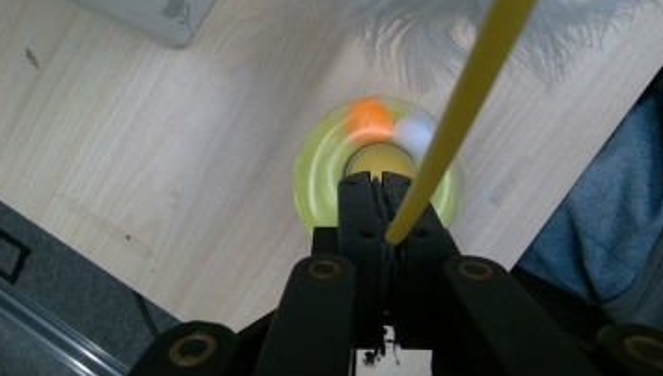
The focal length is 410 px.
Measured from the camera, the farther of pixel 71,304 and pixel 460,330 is pixel 71,304.
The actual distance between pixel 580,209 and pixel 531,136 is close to 8 cm.
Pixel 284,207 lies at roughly 30 cm from the camera.
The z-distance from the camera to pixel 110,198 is 31 cm.
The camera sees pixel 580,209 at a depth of 30 cm.
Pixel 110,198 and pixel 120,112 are 7 cm apart.
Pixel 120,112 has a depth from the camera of 30 cm.
